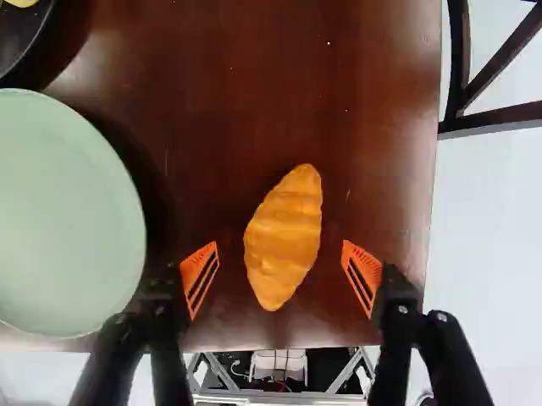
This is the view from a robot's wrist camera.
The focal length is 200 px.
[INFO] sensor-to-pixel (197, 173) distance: 19.6 cm
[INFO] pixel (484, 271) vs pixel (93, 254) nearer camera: pixel (93, 254)
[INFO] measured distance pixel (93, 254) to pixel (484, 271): 146.8 cm
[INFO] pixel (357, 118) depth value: 18.3 cm
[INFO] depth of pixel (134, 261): 19.6 cm
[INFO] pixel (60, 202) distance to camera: 18.7 cm
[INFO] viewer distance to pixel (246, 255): 17.9 cm
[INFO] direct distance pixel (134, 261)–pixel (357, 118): 25.2 cm
